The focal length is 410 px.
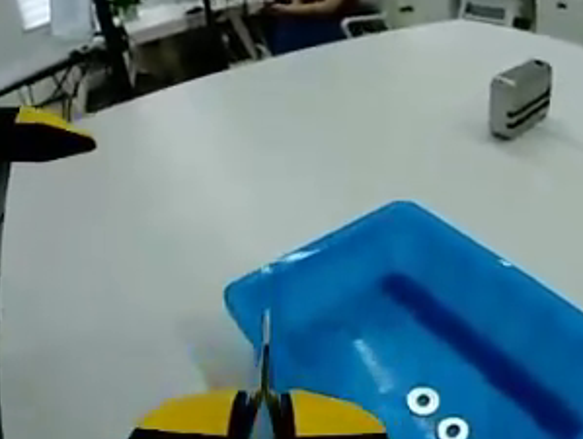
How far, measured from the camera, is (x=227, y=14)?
1.933 metres

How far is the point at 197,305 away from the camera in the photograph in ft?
0.851

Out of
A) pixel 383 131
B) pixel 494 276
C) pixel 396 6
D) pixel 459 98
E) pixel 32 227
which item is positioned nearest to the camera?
pixel 494 276

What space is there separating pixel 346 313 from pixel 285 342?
4.2 cm

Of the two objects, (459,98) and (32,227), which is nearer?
(32,227)

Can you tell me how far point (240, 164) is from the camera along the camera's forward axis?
414 mm

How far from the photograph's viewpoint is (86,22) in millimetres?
606

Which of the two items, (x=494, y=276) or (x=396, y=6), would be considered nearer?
(x=494, y=276)

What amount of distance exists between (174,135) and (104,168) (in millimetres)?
102

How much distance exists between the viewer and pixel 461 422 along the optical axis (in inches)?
6.63

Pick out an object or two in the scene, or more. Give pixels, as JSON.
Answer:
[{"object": "tweezers", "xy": [266, 365]}]

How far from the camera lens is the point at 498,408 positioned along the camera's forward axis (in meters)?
0.172

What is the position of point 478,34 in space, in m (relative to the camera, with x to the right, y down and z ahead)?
(0.451, -0.425, 0.829)

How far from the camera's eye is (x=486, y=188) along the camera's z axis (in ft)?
1.082

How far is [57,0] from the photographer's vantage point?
72.1 centimetres

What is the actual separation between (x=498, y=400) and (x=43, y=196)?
47.2 centimetres

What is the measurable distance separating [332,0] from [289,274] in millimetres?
1903

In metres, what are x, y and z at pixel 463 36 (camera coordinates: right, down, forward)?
(0.401, -0.409, 0.818)
